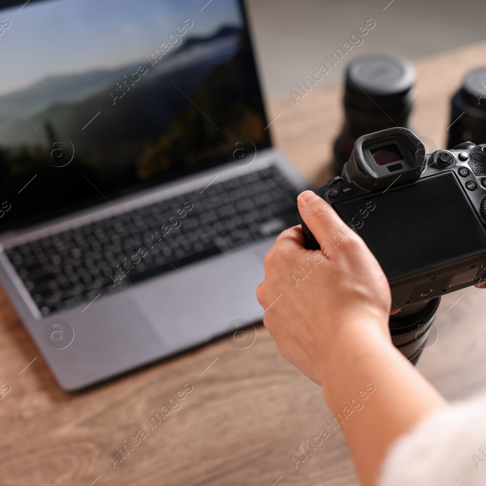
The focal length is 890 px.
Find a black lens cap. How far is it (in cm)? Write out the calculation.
Location: (381, 75)
Edge pixels: (346, 74), (415, 76)
Size in pixels = sqrt((415 - 346)^2 + (76 - 74)^2) = 69 px
Real size ≈ 6.4 cm
Distance = focal length * real size / size in pixels = 890 * 6.4 / 69 = 82.6 cm
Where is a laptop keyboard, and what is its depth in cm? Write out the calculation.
Location: (153, 238)
Edge pixels: (22, 280), (295, 192)
Size in pixels = sqrt((295 - 22)^2 + (280 - 192)^2) = 287 px
Real size ≈ 25.0 cm
Distance = focal length * real size / size in pixels = 890 * 25.0 / 287 = 77.5 cm
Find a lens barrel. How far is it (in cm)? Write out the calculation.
Location: (374, 100)
Edge pixels: (334, 171), (399, 57)
Size in pixels = sqrt((399 - 334)^2 + (171 - 57)^2) = 131 px
Real size ≈ 12.0 cm
Distance = focal length * real size / size in pixels = 890 * 12.0 / 131 = 81.5 cm
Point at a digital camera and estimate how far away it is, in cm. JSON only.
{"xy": [433, 222], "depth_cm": 58.6}
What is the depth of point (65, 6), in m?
0.756
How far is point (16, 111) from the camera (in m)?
0.760
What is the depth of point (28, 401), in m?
0.688
